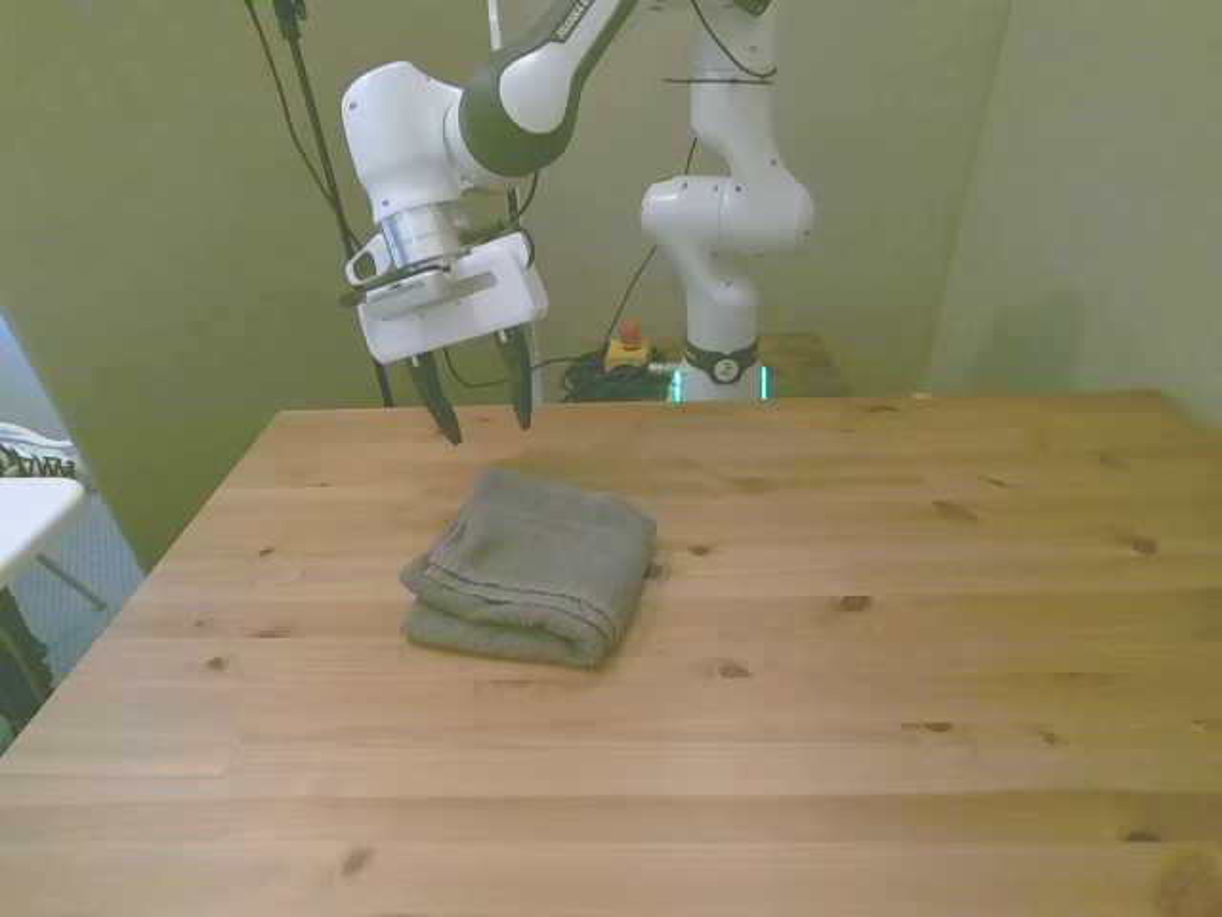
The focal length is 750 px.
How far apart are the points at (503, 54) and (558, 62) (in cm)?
5.0
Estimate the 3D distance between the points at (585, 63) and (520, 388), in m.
0.30
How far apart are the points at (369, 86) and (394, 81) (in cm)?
2.2
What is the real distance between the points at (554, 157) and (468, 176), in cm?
9.9
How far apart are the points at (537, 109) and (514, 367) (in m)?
0.23
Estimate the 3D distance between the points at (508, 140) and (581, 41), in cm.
12.4
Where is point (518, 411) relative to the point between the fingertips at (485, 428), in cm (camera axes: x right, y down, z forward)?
3.7, -1.6, -3.4
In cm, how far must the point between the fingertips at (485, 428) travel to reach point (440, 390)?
6.2
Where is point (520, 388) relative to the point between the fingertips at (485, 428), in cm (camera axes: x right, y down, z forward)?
3.9, -3.8, -3.1
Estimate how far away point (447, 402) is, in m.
0.79
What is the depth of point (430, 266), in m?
0.70
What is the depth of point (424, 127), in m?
0.68
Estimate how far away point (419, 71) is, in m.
0.69
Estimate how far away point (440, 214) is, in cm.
68.9
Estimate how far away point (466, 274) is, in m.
0.71
